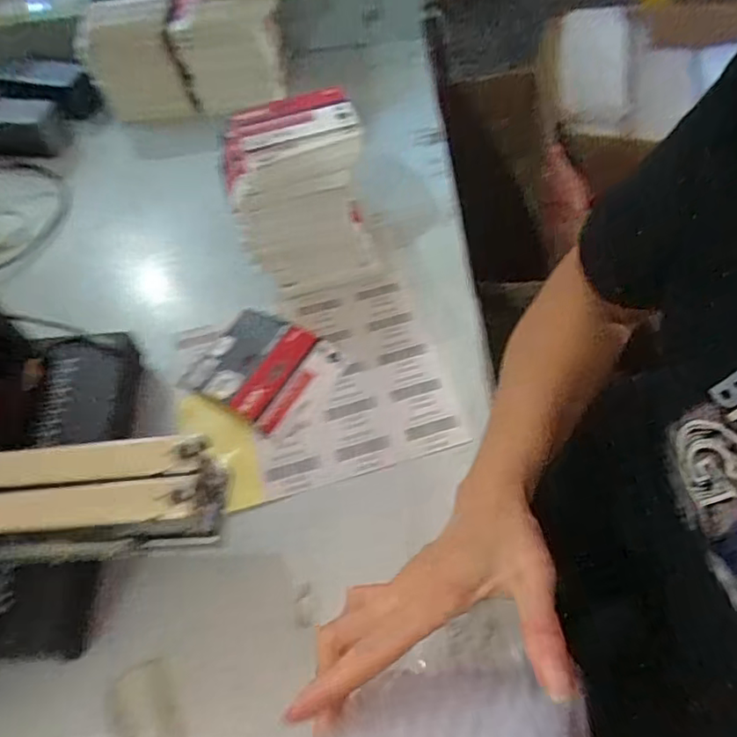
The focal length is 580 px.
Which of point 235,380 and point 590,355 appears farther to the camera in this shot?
point 235,380

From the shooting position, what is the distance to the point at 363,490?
0.47 metres

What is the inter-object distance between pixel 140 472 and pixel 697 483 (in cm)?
32.3

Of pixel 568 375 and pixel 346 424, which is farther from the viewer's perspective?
pixel 346 424

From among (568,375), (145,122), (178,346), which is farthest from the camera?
(145,122)

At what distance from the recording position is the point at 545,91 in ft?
3.67

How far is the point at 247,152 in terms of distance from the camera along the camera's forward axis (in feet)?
1.65

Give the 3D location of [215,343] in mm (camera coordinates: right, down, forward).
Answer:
(-146, -24, 557)

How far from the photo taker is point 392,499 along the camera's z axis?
1.531ft

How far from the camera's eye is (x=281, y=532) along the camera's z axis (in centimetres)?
45.2

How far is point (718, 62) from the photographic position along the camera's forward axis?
1159 millimetres

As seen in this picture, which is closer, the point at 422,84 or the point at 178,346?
the point at 178,346

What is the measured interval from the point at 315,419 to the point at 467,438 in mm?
131

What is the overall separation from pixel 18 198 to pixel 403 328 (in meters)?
0.52

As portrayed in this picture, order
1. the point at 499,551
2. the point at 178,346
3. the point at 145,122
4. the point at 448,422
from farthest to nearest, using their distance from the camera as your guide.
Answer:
the point at 145,122 → the point at 178,346 → the point at 448,422 → the point at 499,551

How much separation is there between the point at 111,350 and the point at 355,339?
0.22 meters

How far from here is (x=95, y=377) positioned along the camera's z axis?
50.7cm

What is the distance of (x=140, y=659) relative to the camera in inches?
16.29

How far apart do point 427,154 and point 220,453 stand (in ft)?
1.42

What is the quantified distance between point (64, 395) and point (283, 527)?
22.3 cm

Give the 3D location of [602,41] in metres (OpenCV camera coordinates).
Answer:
(0.468, -0.655, 1.169)

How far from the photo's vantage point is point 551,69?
3.650 ft

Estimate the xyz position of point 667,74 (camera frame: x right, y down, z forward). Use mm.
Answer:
(608, -597, 1184)
